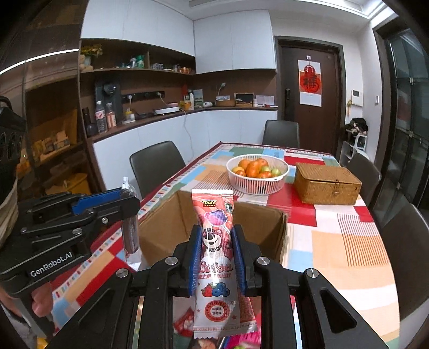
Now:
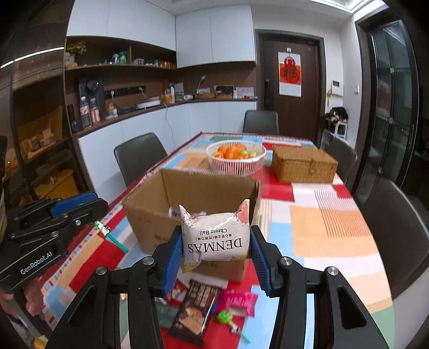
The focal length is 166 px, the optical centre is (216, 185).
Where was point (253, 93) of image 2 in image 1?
[273, 102]
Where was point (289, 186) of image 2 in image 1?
[312, 208]
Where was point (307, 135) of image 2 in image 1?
[327, 147]
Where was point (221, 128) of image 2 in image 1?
[241, 137]
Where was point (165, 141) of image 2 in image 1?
[183, 149]
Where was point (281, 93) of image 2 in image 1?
[301, 102]
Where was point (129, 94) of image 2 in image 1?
[147, 99]
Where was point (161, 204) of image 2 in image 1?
[177, 227]
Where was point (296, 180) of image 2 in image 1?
[319, 201]
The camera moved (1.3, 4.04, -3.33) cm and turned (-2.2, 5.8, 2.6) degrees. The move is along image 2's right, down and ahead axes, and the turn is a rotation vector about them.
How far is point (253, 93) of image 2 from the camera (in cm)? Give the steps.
In image 1: (273, 102)
Lens distortion: too large to triangulate
Depth by eye ~ 191.7 cm
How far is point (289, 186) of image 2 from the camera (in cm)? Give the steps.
In image 1: (312, 208)
Lens distortion: too large to triangulate
Depth by eye ~ 56.0 cm
